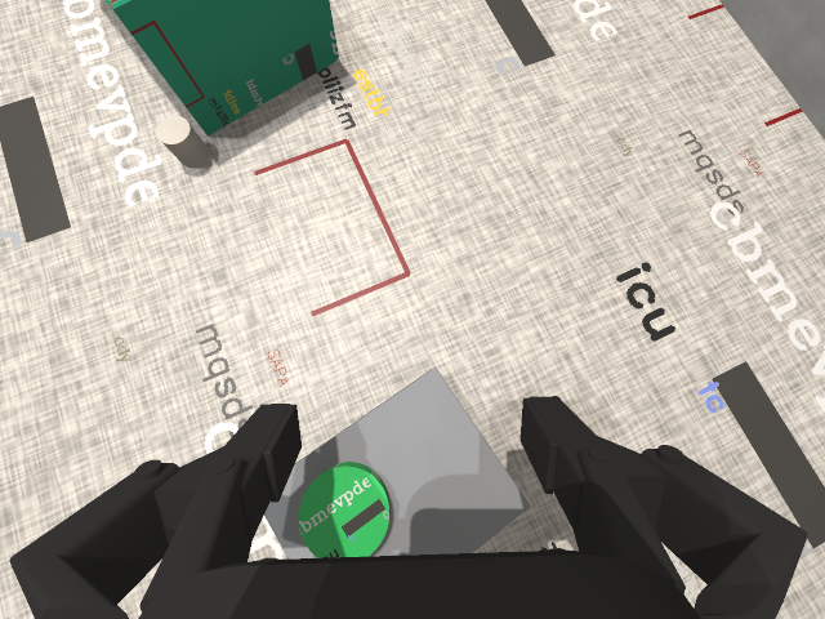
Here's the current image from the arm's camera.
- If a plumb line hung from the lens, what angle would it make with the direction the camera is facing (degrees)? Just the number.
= 13
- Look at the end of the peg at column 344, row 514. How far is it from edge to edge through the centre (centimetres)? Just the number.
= 3.1
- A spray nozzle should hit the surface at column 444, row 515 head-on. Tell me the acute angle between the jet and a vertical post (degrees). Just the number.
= 0
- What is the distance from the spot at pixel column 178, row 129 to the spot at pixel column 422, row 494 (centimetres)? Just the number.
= 19.9
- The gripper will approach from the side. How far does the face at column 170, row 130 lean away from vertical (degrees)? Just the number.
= 90
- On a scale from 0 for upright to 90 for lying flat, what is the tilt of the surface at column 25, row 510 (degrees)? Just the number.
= 90
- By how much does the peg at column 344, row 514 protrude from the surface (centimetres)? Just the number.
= 0.8
